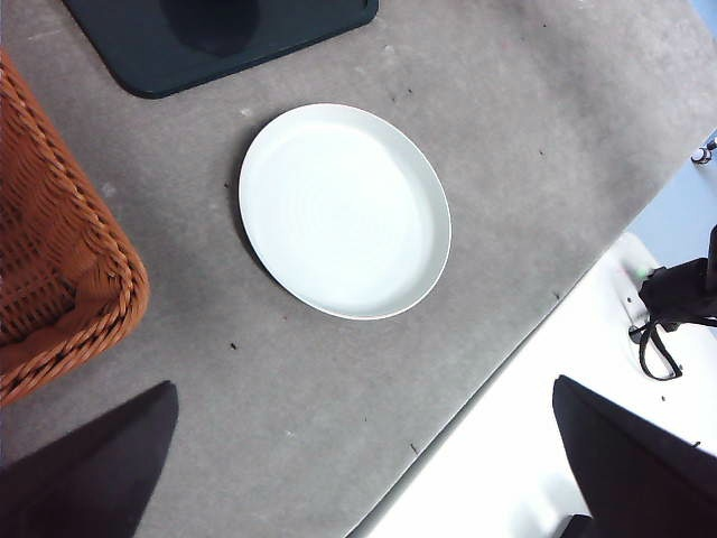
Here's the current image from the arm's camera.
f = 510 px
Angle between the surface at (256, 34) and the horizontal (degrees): 1 degree
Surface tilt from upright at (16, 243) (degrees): 82 degrees
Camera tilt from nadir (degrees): 30 degrees
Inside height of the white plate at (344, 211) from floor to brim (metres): 0.011 m
